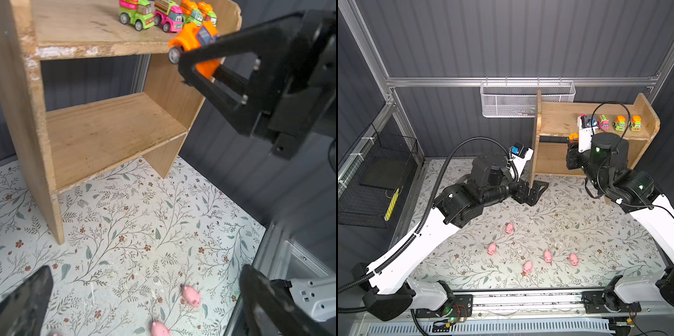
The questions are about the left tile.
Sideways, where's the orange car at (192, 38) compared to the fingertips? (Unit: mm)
40 mm to the right
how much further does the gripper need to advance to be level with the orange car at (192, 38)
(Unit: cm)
11.6 cm
